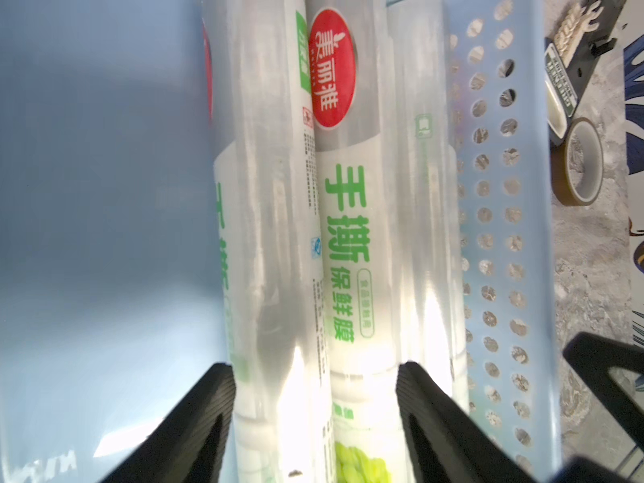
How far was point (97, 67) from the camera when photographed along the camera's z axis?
11.0 cm

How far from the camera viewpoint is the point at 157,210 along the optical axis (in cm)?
12.5

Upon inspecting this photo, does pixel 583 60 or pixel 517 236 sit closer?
pixel 517 236

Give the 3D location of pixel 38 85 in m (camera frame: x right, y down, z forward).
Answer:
(-0.113, -0.058, 0.102)

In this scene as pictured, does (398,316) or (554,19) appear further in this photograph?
(554,19)

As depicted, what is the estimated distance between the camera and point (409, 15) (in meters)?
0.13

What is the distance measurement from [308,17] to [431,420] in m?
0.15

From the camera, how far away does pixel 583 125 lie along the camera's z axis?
27.5 cm

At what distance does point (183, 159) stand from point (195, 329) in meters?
0.08

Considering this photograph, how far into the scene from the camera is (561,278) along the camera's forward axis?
0.30 metres

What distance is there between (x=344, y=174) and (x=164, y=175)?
0.09 m

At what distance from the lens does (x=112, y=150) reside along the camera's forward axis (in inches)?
4.52

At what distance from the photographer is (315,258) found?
0.11 m

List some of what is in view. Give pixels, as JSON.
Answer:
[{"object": "tape ring", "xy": [583, 163]}]

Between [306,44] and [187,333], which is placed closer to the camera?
[306,44]

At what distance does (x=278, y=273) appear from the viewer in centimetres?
10.2

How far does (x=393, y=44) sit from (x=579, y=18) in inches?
12.14

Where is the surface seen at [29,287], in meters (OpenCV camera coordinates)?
(-0.117, 0.017, 0.107)
